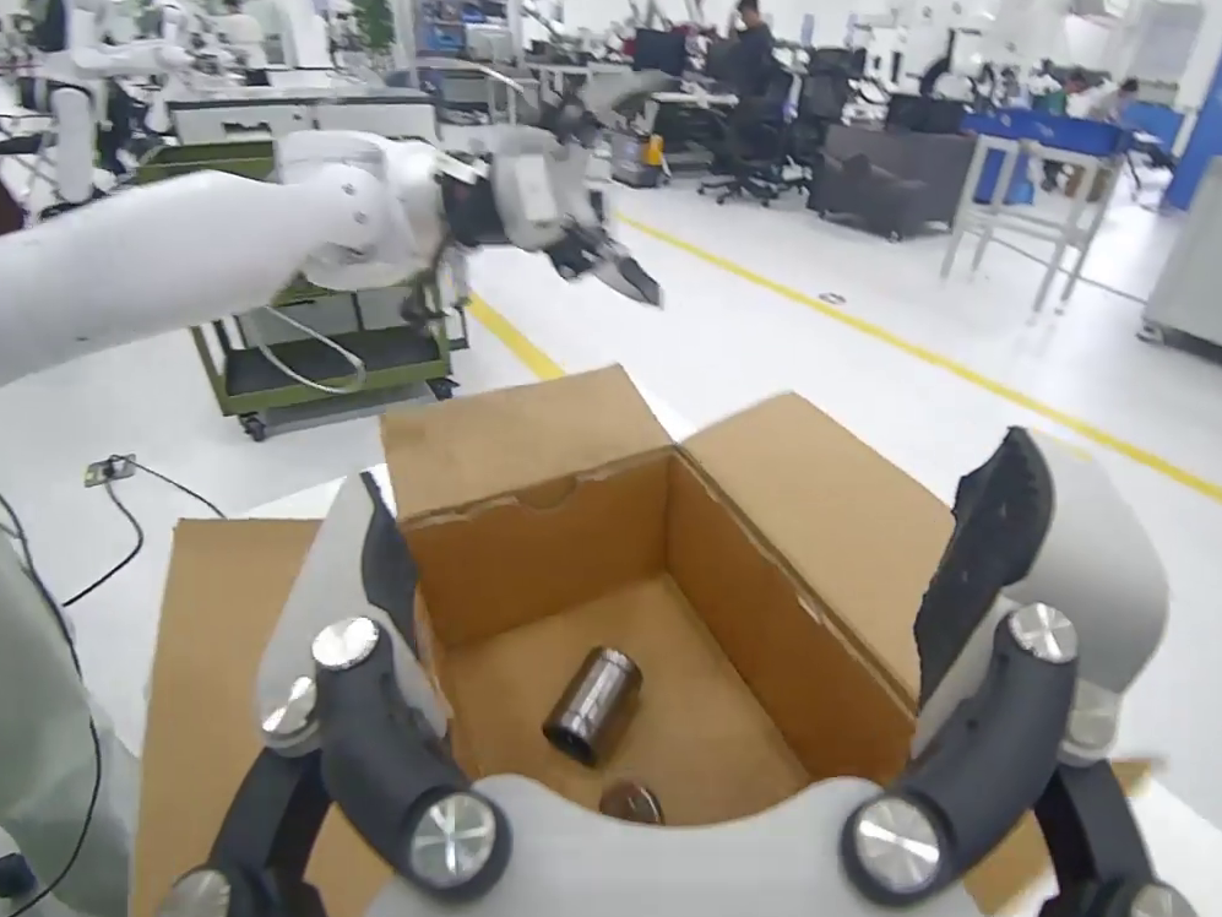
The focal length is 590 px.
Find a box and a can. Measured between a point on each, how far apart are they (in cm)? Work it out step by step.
Box: pixel (521, 466), depth ≈ 46.3 cm
Can: pixel (592, 706), depth ≈ 42.9 cm
Gap in the image plane ≈ 18.5 cm
Depth gap = 46.3 − 42.9 = 3.4 cm
Total distance = √(gap in the image plane² + depth gap²) = √(18.5² + 3.4²) = 18.8 cm
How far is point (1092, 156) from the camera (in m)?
2.470
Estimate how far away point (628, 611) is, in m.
0.538
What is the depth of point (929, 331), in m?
2.643
